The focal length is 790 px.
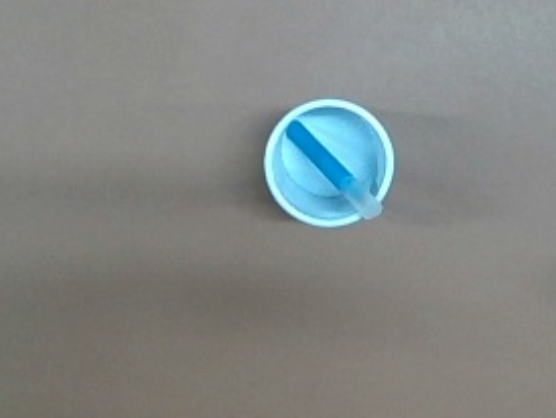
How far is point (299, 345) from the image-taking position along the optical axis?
66.6cm

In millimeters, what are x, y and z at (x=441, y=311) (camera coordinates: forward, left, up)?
(651, -137, -85)

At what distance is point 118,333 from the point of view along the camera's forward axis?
0.678 metres

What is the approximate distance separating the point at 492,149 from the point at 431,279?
118mm

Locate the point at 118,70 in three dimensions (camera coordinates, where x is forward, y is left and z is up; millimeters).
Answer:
(644, 129, 113)

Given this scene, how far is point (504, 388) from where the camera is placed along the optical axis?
0.657 m

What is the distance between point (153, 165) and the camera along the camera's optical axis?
65.4 centimetres

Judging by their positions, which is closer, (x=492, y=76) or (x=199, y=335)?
(x=492, y=76)

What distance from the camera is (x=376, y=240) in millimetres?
647

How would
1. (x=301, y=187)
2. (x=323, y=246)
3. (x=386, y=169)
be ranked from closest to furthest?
(x=386, y=169) → (x=301, y=187) → (x=323, y=246)

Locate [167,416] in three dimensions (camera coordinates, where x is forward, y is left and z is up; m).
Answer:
(0.686, 0.094, -0.178)

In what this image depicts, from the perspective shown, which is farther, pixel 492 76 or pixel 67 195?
pixel 67 195

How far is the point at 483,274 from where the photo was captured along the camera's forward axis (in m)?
0.643

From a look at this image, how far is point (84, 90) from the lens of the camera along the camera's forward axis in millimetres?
649

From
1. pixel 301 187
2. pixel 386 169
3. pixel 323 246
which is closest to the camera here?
pixel 386 169

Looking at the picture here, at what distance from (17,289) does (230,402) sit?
0.671 ft

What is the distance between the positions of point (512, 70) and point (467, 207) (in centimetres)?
11.7

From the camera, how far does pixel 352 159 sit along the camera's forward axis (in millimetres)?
606

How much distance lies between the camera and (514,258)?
0.639 m

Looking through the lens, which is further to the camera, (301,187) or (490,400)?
(490,400)

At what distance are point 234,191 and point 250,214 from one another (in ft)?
0.075

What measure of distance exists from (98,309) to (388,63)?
1.041ft

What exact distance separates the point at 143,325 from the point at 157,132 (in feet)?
0.536
